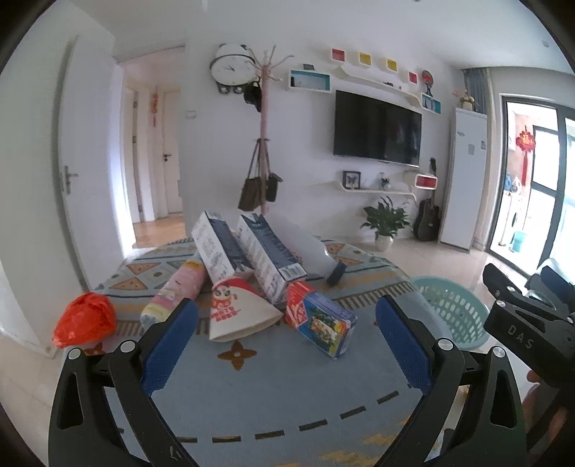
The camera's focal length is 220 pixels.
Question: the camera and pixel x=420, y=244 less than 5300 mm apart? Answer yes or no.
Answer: Yes

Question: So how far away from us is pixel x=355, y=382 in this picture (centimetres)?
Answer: 18.6

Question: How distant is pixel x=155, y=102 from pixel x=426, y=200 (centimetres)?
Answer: 395.3

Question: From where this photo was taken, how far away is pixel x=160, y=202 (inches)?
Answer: 119.9

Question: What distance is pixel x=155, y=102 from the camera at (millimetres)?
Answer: 2378

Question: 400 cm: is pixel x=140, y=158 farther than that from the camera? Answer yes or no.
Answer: No

